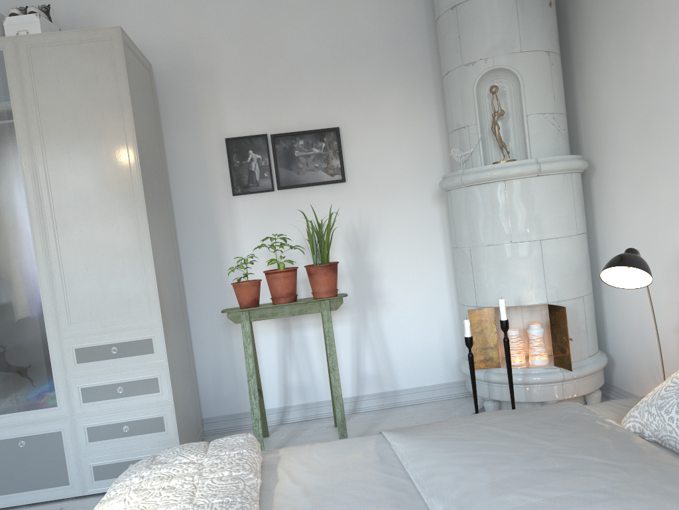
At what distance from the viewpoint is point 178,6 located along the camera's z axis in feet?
11.3

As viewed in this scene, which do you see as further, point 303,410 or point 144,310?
point 303,410

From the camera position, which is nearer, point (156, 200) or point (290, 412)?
point (156, 200)

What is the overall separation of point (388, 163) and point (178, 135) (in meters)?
1.26

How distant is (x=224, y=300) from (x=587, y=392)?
2076 millimetres

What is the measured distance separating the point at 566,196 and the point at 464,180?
19.9 inches

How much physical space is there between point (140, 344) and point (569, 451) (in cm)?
214

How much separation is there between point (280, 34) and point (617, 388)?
2.78m

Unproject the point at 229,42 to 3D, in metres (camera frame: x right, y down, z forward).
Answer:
(-0.65, -1.32, 3.49)

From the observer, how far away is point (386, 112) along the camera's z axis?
3582 mm

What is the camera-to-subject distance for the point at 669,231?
2.59 meters

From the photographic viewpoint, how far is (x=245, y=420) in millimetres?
3570

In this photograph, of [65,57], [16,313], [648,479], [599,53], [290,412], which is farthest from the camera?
[16,313]

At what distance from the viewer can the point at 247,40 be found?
3493 millimetres

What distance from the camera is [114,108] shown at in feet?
8.98

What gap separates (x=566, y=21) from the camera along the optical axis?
3242 millimetres

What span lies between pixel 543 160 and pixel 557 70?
0.52 meters

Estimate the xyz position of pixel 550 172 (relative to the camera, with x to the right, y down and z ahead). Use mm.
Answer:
(1027, -452, 2868)

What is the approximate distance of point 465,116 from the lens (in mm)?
3048

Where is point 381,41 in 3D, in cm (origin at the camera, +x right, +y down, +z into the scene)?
(25, -136, 356)

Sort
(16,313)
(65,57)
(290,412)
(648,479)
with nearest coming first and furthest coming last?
(648,479) < (65,57) < (290,412) < (16,313)

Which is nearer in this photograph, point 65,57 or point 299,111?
point 65,57

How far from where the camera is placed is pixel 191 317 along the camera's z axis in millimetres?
3542
